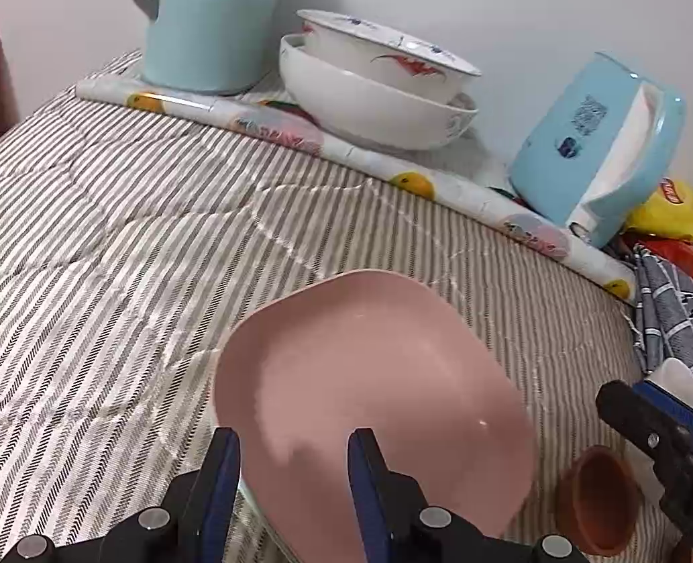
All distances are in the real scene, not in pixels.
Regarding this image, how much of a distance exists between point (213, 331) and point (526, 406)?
0.20 metres

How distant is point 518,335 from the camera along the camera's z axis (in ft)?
0.94

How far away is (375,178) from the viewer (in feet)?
1.15

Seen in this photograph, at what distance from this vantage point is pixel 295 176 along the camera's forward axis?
319mm

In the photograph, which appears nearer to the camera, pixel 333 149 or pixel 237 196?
pixel 237 196

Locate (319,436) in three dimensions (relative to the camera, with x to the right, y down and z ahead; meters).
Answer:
(-0.011, 0.068, 0.173)

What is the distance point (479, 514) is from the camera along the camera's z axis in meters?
0.16

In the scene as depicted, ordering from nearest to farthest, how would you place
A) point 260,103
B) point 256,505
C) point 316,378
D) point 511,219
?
point 256,505, point 316,378, point 511,219, point 260,103

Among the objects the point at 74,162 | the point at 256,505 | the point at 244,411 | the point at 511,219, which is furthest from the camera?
the point at 511,219

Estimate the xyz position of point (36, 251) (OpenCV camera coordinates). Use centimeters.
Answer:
(-18.9, -2.5, 20.3)

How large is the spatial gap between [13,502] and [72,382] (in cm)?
6.7

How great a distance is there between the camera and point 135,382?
17.6 cm

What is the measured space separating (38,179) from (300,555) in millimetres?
302

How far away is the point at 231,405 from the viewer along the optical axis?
0.507 feet

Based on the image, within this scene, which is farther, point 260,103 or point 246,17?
point 260,103

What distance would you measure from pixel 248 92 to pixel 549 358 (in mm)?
377

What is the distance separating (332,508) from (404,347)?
0.09 m

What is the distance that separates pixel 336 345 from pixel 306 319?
0.067ft

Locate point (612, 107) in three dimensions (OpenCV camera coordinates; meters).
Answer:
(0.263, -0.178, 0.317)

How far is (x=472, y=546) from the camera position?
66 millimetres

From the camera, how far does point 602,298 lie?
37.2 centimetres

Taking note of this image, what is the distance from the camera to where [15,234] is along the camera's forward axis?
0.671 ft

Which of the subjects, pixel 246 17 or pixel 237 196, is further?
pixel 246 17
